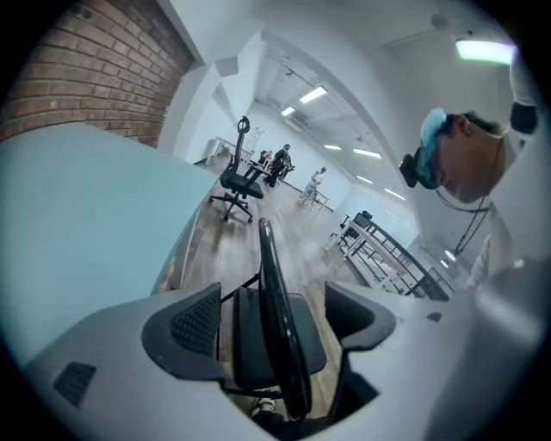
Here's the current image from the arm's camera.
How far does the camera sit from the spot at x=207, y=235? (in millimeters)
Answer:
Roughly 1233 millimeters
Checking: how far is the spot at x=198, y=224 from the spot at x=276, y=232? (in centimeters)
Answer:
Roughly 124.1 centimeters
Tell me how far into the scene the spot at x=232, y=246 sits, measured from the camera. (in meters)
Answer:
Roughly 1.309 meters
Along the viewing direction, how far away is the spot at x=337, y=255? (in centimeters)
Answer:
Roughly 284.9 centimeters
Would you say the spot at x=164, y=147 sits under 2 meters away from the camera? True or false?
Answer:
True
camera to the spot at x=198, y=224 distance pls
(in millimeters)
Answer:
Roughly 1288 millimeters
